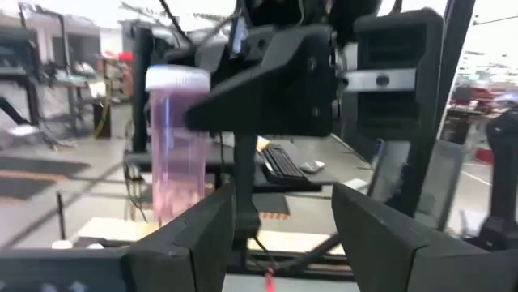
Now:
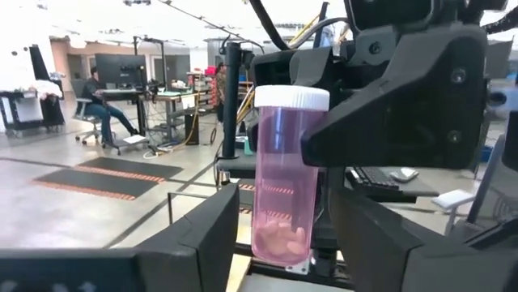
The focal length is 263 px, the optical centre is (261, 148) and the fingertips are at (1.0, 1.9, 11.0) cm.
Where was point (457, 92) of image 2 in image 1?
[313, 76]
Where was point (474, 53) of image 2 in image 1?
[321, 47]
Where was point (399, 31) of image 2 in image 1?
[276, 30]
